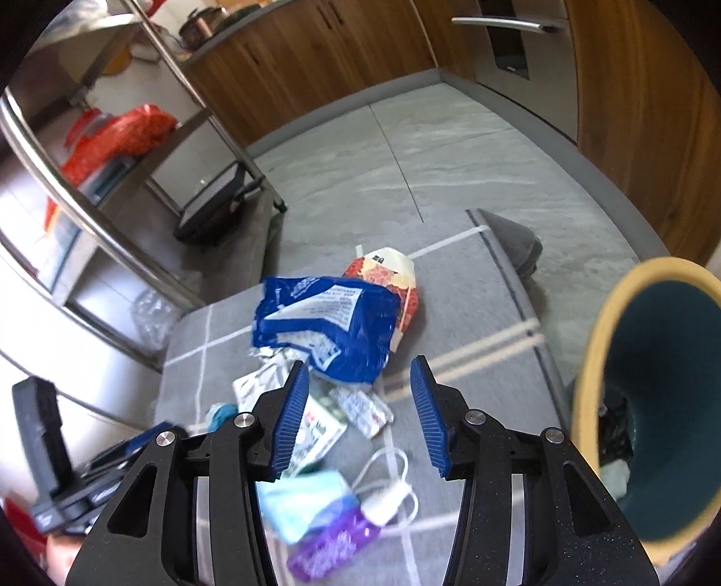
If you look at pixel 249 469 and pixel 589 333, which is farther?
pixel 589 333

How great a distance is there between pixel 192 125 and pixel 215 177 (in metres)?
0.314

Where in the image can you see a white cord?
[404, 458]

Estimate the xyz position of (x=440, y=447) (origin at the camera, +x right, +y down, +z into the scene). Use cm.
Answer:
(2.3, 4.4, 7.1)

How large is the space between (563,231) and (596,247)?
0.277 ft

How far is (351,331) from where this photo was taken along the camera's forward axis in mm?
201

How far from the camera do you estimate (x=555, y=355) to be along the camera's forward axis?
0.369 metres

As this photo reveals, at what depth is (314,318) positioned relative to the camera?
236 millimetres

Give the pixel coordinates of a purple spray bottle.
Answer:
[334, 544]

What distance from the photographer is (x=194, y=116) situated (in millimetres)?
487

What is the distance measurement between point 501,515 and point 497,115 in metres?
1.142

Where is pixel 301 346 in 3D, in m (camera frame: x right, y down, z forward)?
(-0.058, 0.047, 0.264)

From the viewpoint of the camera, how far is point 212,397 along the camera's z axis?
11.67 inches

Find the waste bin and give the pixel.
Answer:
(595, 360)

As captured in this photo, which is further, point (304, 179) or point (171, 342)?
point (304, 179)

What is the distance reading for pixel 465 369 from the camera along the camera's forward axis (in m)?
0.207

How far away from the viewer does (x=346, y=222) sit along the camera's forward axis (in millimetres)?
738

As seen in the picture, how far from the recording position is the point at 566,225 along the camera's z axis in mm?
470

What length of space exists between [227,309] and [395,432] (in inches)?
11.35

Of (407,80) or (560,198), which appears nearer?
(560,198)
